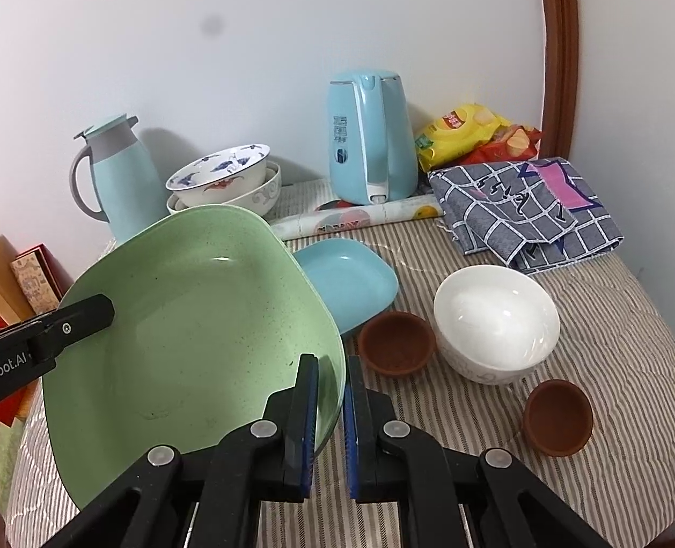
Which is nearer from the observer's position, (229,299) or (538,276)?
(229,299)

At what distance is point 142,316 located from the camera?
16.2cm

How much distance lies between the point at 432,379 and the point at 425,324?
5.4 cm

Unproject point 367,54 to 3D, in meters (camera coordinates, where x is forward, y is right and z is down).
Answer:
(0.489, 0.054, -0.386)

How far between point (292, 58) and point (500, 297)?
0.497m

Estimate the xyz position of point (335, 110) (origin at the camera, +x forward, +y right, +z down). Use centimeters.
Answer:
(45.3, -0.3, -24.5)

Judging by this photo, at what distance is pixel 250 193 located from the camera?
44.4 centimetres

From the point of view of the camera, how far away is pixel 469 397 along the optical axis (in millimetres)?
275

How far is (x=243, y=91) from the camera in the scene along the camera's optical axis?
507mm

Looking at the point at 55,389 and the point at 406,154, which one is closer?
the point at 55,389

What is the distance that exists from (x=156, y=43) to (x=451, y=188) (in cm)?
55.6

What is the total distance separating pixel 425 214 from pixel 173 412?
421 millimetres

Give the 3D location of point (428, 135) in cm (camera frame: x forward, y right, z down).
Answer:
(52.9, 16.1, -24.2)

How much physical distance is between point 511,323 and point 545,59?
0.600 meters

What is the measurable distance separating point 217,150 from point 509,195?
51.3 cm

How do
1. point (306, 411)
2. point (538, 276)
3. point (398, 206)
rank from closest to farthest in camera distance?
point (306, 411) → point (538, 276) → point (398, 206)

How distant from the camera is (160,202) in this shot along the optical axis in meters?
0.519

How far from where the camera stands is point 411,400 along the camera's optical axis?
0.280 meters

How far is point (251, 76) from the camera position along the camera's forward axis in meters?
0.492

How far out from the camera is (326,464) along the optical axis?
0.808 ft

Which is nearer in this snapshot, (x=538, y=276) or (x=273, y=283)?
(x=273, y=283)

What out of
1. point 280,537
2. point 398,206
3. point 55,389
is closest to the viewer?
point 55,389

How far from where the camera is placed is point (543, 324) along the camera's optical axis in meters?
0.265
